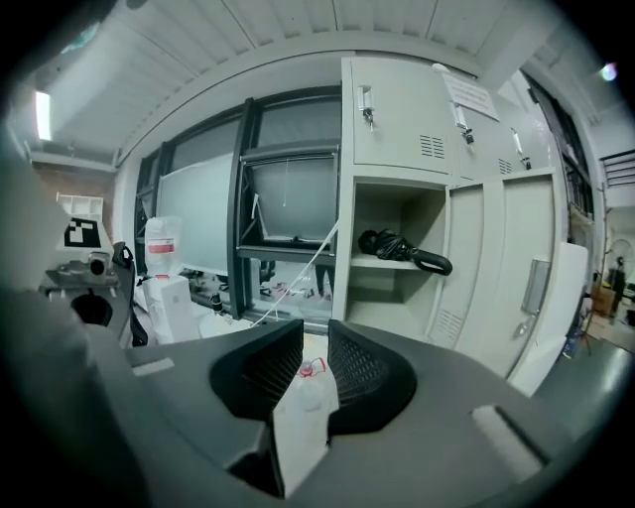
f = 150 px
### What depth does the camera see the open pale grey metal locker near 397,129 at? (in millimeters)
Around 292 millimeters.

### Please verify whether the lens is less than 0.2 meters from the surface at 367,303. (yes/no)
No.

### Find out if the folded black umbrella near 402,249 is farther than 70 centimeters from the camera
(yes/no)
No.

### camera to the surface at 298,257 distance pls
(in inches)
Around 43.0 inches.

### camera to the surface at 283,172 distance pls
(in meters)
Around 1.184 meters.

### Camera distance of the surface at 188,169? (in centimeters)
Around 135.7 centimeters.

